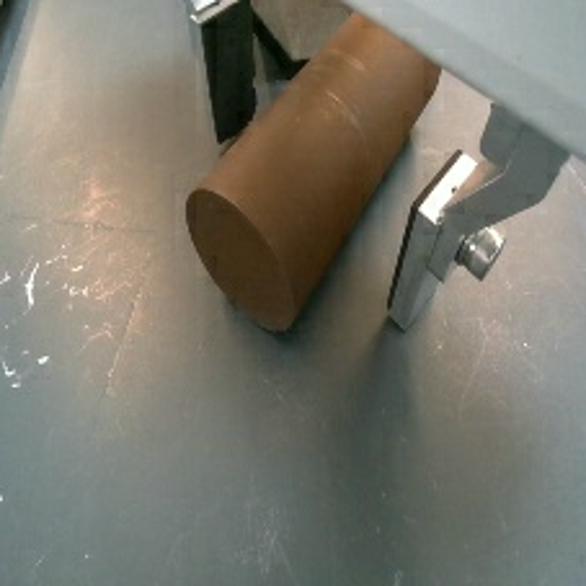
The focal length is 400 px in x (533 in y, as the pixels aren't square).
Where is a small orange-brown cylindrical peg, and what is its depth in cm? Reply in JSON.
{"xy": [272, 215], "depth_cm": 10.2}
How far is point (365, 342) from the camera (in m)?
0.127
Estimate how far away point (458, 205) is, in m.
0.101
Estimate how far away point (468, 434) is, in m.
0.112
